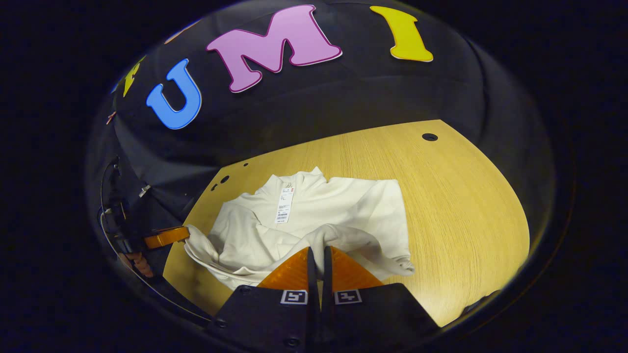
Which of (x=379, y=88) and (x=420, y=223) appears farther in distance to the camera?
(x=379, y=88)

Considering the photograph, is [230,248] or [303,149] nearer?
[230,248]

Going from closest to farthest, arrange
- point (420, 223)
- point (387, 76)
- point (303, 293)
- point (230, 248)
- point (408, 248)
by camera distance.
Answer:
point (303, 293)
point (408, 248)
point (420, 223)
point (230, 248)
point (387, 76)

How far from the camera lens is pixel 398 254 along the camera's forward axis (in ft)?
0.632

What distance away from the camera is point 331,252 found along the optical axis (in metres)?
0.124

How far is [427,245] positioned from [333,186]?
10.01 inches

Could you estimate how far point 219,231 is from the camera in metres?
0.362

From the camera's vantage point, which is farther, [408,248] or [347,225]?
[347,225]

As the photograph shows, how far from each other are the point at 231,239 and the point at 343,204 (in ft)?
0.910

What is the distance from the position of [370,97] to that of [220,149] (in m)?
0.651

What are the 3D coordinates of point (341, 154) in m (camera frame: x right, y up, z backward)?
(0.085, 0.095, -0.486)

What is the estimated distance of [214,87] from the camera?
1.148ft

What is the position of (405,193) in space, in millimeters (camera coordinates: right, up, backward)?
(190, -31, -288)

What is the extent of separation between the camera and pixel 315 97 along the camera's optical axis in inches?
17.65

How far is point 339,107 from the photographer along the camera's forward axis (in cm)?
48.4

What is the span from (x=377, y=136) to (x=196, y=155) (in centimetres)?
79.5

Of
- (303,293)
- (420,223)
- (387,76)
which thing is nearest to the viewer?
(303,293)

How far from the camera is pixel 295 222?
0.325 m

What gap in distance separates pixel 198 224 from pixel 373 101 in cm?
80.0

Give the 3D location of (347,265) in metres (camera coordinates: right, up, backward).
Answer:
(0.024, -0.073, -0.101)

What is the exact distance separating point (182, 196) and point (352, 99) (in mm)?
1012

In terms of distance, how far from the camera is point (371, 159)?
42.2 cm

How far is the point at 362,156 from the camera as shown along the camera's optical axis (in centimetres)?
44.5
